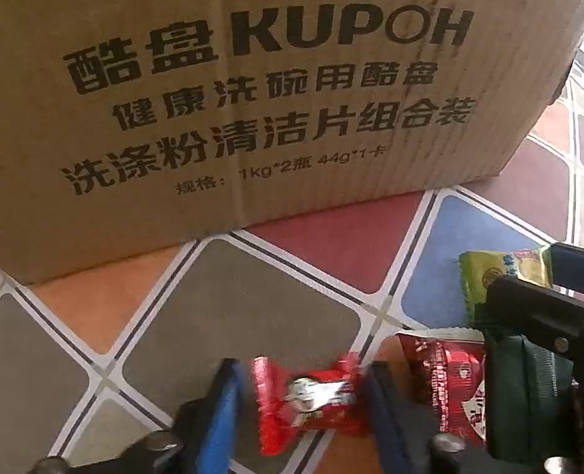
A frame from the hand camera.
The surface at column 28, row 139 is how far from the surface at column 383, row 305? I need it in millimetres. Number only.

128

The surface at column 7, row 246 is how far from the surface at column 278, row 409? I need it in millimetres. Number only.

110

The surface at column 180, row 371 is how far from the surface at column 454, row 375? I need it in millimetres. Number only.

91

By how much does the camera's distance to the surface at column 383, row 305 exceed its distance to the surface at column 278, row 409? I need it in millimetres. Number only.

34

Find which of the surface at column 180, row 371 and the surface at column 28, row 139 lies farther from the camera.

surface at column 180, row 371

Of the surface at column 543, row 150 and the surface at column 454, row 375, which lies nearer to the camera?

surface at column 454, row 375

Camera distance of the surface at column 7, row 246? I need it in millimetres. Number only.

109

